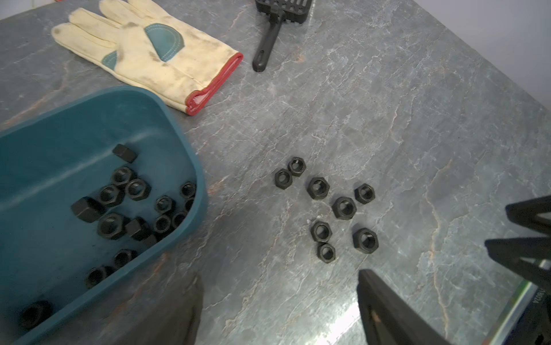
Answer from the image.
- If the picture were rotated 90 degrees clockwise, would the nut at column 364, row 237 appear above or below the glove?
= below
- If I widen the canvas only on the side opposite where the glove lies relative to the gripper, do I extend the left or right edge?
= right
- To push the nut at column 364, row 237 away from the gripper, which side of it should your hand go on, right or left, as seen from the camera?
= left
